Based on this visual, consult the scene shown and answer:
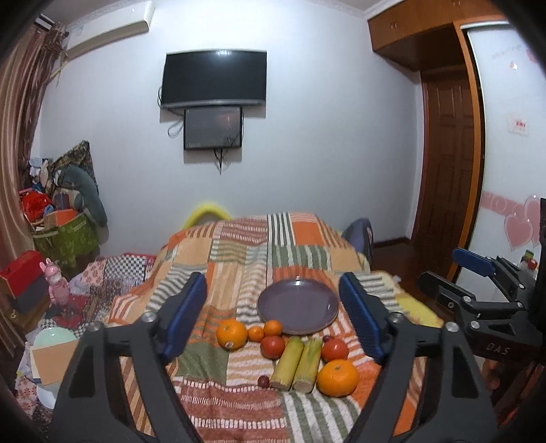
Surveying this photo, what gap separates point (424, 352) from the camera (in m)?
0.055

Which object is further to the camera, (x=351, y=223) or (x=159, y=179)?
(x=351, y=223)

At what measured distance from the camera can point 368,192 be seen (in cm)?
180.6

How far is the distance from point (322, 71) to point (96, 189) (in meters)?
1.977

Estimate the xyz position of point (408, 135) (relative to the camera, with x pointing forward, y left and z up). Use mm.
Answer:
(1741, -1405, 879)

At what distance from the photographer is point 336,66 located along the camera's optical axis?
135.9 centimetres

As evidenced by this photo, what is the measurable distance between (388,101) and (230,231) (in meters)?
1.912

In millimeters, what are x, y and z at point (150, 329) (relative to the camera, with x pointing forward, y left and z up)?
(63, 49, -43)

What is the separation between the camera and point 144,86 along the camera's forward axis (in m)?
1.069

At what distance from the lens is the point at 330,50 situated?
1.298m

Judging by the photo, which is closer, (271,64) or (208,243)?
(208,243)

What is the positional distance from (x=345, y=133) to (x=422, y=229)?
136.6 cm

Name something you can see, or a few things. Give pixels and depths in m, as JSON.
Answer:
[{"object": "orange", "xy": [338, 377], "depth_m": 0.235}]

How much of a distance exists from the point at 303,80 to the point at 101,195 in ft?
5.928

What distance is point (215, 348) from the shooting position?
13.73 inches

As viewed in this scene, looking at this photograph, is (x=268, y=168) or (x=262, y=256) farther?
(x=268, y=168)

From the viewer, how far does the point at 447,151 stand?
4.774ft

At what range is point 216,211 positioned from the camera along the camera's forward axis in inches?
58.04
